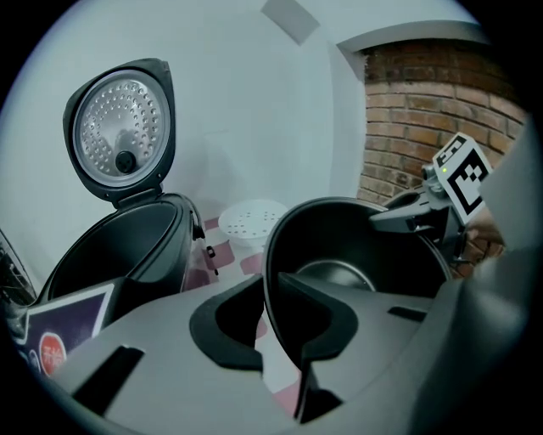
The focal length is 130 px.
Operator: Need depth of pixel column 248, row 132 from the camera.
Robot: 400 millimetres
Operator: From where this photo was taken, how far away is pixel column 362, row 271?
Robot: 162 millimetres
Operator: From the camera, how far is pixel column 193, row 132?
Robot: 325 millimetres
Operator: Estimate how far pixel column 199, row 197 lies from pixel column 367, row 251 in the physical scene.
Robot: 490 millimetres
Operator: Tell me the distance between the camera and pixel column 199, row 197.
Robot: 422 millimetres
Operator: Pixel column 367, row 251 vs pixel column 345, row 175, which is nearer the lens?
Robot: Pixel column 367, row 251
Operator: Pixel column 250, row 138 is how far from the camera?
Robot: 413 millimetres
